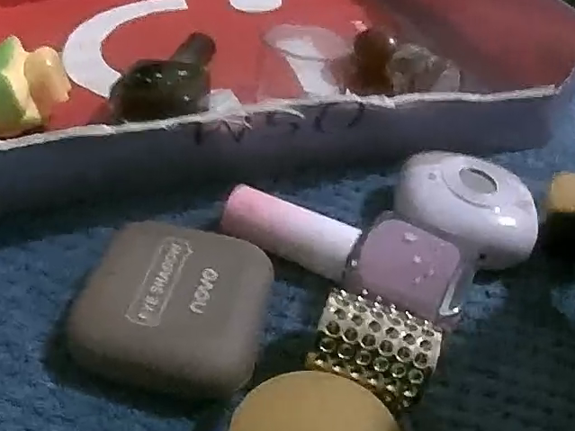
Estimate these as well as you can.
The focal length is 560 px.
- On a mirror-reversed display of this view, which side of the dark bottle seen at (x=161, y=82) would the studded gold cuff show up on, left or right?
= left
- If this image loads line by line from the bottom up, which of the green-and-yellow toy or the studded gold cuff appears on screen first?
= the studded gold cuff
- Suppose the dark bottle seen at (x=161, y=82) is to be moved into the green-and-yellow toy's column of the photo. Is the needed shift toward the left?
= yes
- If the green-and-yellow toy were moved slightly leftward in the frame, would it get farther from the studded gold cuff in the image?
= yes
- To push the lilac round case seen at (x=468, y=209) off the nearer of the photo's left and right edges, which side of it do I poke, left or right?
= left
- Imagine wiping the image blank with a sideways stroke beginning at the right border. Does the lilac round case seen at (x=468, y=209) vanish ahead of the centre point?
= yes
